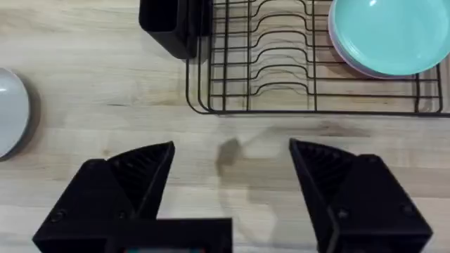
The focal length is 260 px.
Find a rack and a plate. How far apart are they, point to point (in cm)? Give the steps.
Rack: pixel (309, 63), depth ≈ 43.8 cm
Plate: pixel (10, 112), depth ≈ 47.0 cm
Difference in the image plane ≈ 54.1 cm
Depth difference = 47.0 - 43.8 = 3.2 cm
Distance = √(difference in the image plane² + depth difference²) = √(54.1² + 3.2²) = 54.2 cm
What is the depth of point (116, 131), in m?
0.452
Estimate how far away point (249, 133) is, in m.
0.432
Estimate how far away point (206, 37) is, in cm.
45.5
